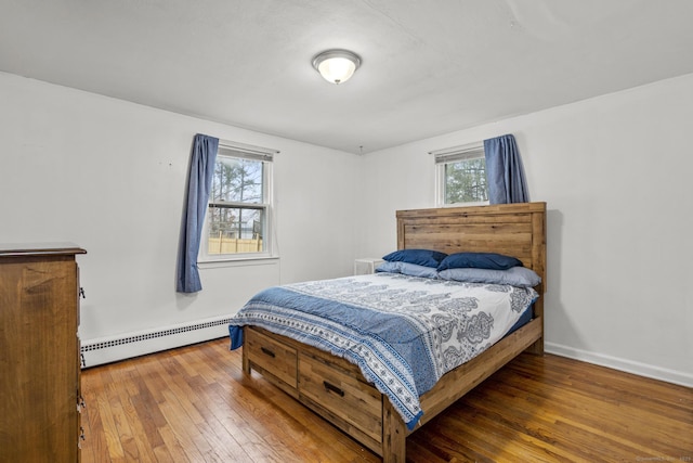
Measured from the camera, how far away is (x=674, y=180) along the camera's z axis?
2.67 metres

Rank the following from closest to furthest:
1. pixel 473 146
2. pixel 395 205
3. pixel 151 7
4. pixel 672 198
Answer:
1. pixel 151 7
2. pixel 672 198
3. pixel 473 146
4. pixel 395 205

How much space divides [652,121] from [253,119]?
12.0ft

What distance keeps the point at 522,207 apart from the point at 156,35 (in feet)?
10.8

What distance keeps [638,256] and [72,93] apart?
16.5ft

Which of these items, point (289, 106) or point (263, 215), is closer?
point (289, 106)

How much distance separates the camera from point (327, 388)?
6.59 feet

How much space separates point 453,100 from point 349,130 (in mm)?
1345

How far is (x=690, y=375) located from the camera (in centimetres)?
257

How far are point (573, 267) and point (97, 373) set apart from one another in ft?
14.3

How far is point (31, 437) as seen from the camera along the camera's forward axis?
115 centimetres

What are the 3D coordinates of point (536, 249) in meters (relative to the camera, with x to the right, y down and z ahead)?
(1.83, 0.18, 3.20)

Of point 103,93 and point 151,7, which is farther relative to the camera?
point 103,93

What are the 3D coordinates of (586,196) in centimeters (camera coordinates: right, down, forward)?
(223, -32, 309)

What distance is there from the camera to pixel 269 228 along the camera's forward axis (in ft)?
13.9

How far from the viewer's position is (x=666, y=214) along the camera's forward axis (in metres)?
2.70

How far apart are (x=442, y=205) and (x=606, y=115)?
5.94 feet

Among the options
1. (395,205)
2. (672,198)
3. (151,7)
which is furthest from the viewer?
(395,205)

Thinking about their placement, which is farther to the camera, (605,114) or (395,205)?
(395,205)

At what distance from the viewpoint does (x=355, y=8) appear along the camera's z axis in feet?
5.94

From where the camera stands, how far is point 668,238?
269cm

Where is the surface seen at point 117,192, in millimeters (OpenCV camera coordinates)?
(-2132, -363, 3096)

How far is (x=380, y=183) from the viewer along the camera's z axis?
4938mm
